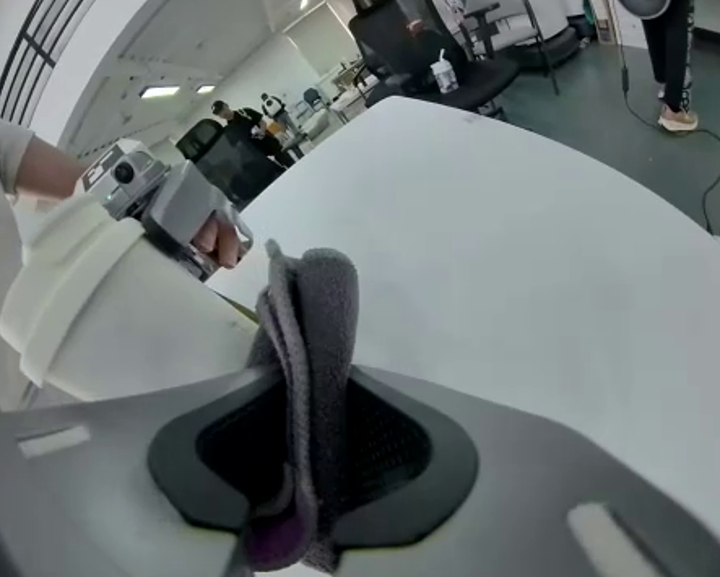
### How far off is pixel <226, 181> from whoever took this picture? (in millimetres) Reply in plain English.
Pixel <226, 181> lies at roughly 1296 mm from the camera.

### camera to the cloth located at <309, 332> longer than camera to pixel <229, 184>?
no

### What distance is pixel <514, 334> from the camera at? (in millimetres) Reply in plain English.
Pixel <514, 334> is at a depth of 147 mm.

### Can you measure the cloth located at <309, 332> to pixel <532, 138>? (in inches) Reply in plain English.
The Euclidean distance from the cloth located at <309, 332> to pixel <532, 138> measures 11.2 in.

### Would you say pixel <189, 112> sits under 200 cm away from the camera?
no

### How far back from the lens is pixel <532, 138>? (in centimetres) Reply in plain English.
Pixel <532, 138> appears at a camera distance of 20.4 cm.

